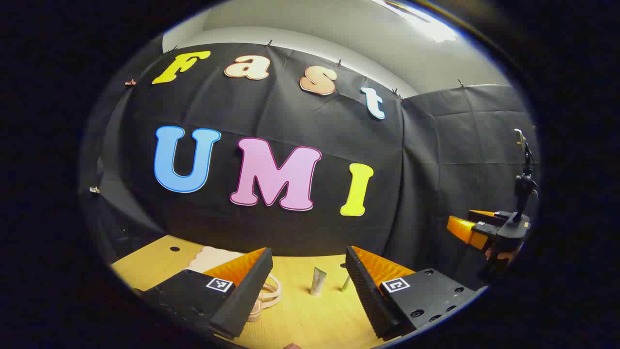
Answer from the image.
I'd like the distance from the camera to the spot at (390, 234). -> 88.5 cm
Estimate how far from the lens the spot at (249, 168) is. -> 59.8 cm
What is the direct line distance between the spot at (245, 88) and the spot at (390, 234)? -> 130.0 cm
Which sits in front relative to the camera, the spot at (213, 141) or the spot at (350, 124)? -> the spot at (213, 141)
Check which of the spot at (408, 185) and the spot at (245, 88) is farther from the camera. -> the spot at (408, 185)
